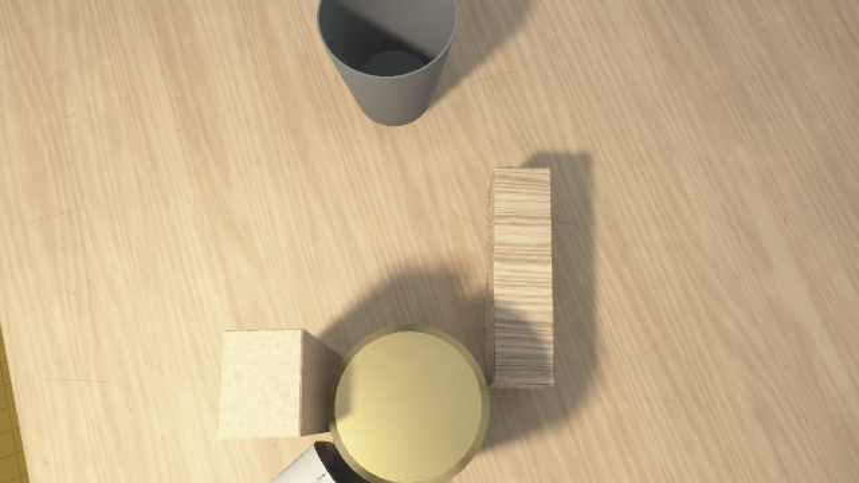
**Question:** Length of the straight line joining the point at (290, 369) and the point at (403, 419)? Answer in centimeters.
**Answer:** 5.8

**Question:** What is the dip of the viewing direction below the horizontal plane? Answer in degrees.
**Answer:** 75

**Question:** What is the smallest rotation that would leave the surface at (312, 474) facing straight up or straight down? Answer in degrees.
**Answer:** 41

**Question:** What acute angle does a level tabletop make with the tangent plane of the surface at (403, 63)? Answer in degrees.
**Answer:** 0

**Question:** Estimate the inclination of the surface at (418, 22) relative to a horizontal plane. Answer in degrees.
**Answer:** 81

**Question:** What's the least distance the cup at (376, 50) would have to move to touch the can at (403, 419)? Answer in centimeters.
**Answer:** 13.8

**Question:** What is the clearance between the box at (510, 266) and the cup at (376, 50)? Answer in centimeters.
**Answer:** 6.3

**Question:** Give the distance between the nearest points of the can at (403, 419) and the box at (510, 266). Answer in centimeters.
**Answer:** 0.9

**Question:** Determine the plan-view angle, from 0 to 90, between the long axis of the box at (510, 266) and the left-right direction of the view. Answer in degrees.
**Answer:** 88

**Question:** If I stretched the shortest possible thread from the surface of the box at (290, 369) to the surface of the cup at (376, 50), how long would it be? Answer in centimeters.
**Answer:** 14.6

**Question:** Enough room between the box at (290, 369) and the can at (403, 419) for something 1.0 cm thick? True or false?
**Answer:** False

